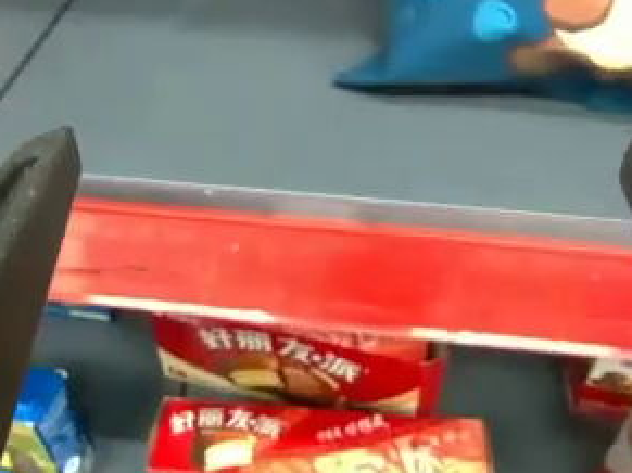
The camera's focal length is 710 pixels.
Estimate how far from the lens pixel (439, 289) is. 25.7 cm.
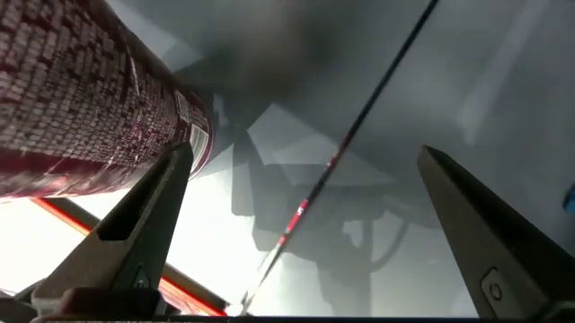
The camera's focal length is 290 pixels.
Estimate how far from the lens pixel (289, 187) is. 19.9 cm.
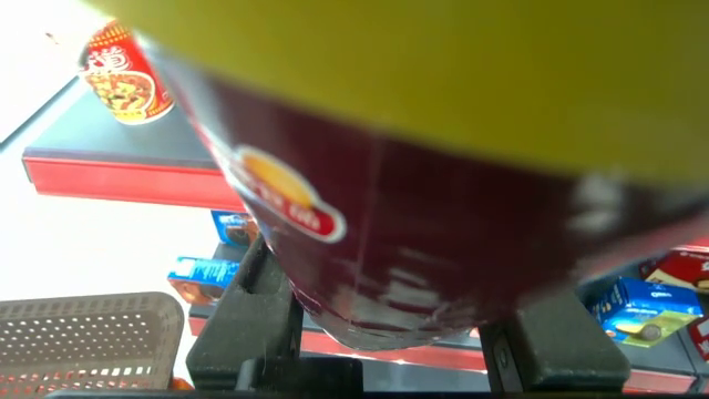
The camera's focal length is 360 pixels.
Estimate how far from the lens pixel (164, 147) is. 35.8 cm.
